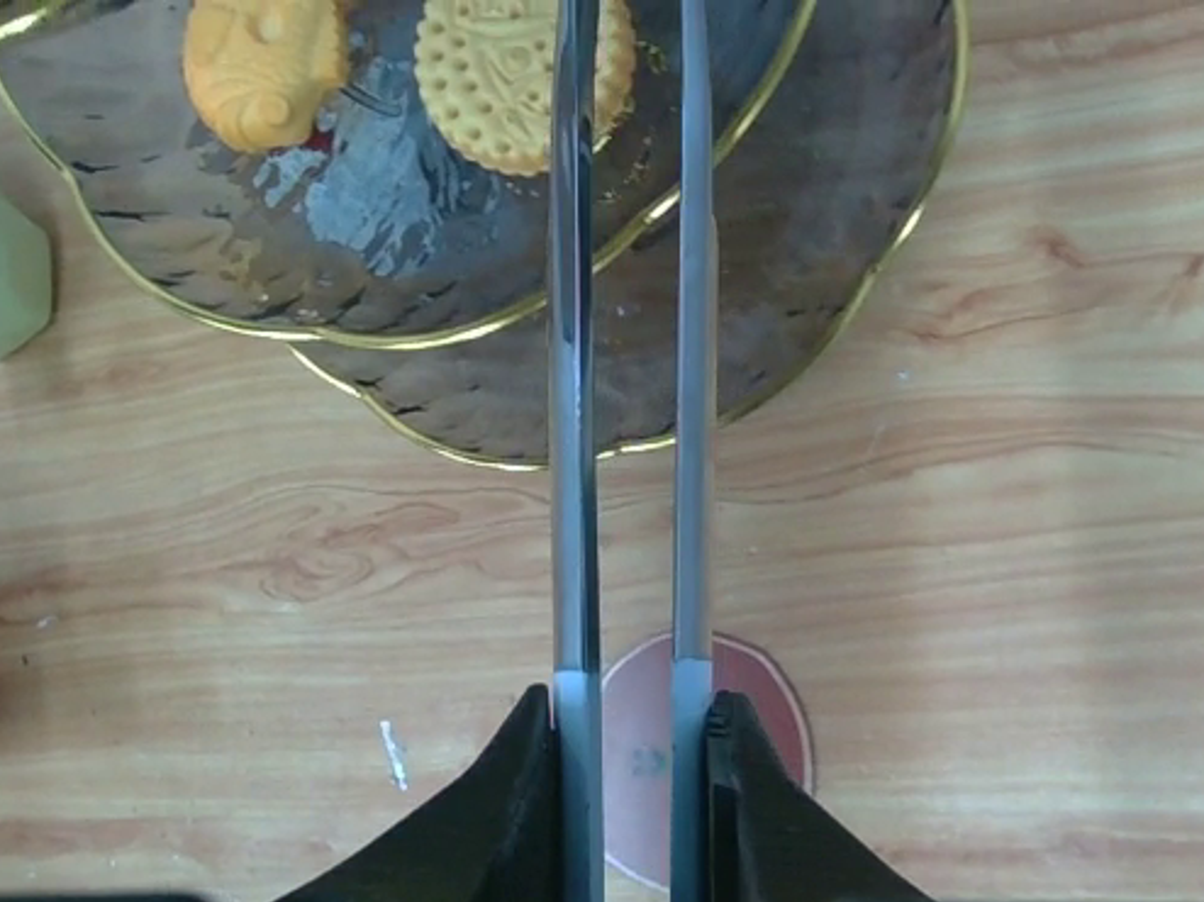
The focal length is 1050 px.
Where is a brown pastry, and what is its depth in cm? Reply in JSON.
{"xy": [264, 47], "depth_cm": 22.7}
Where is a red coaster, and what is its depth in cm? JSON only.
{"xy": [632, 817], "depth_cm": 35.4}
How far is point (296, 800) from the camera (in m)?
0.386
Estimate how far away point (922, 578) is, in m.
0.328
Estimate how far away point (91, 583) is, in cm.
40.1
